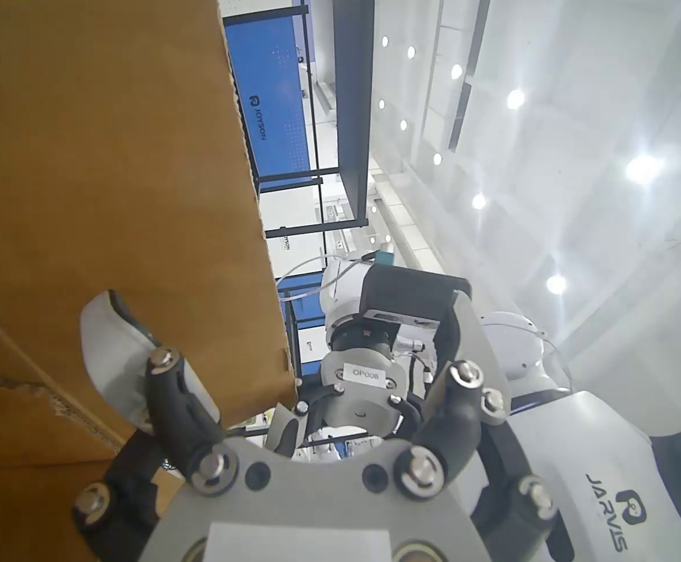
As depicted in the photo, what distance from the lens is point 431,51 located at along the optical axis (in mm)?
5137

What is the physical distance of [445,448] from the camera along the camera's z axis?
0.06 metres

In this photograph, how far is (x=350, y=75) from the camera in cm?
63.7

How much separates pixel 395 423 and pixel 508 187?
5533 mm

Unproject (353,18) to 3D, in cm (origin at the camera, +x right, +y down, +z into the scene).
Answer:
(2.8, -53.5, 54.1)

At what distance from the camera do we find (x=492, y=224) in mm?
5089

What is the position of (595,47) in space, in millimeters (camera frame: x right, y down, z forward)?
(3012, -2733, 3076)

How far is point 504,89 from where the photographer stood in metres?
4.32

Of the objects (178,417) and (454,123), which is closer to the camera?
(178,417)

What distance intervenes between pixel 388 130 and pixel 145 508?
7.54 m

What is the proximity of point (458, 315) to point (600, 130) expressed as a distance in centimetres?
479.6

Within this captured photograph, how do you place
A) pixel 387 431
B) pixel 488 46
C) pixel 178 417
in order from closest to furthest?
pixel 178 417, pixel 387 431, pixel 488 46

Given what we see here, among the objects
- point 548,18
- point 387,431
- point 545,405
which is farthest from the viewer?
point 548,18

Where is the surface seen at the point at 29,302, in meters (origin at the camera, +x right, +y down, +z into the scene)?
(-0.129, 0.009, 0.097)

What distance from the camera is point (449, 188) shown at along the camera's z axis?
5526mm

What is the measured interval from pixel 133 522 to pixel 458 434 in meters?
0.09

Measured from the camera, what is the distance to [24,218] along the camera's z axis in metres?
0.08

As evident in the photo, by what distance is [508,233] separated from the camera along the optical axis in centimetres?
482.2

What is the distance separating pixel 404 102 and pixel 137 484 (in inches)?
289.88

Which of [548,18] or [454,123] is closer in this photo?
[548,18]

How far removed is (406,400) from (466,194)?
590.3 cm

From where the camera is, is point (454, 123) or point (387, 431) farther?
point (454, 123)

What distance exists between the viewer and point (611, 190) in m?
3.33
